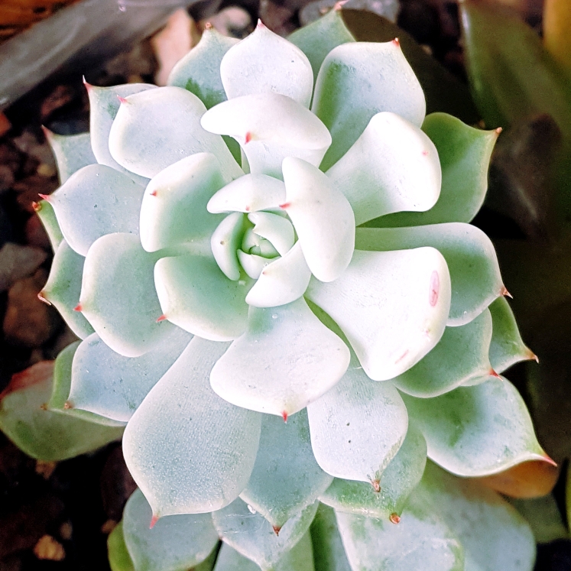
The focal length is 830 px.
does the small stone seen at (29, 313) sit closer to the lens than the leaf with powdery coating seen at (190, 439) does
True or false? False.
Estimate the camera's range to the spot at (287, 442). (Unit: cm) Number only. 14.5
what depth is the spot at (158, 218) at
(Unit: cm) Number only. 13.1
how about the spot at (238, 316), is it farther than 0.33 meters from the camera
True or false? False.
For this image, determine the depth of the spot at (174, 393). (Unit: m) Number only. 0.138
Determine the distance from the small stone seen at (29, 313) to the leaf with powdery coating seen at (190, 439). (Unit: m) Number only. 0.064
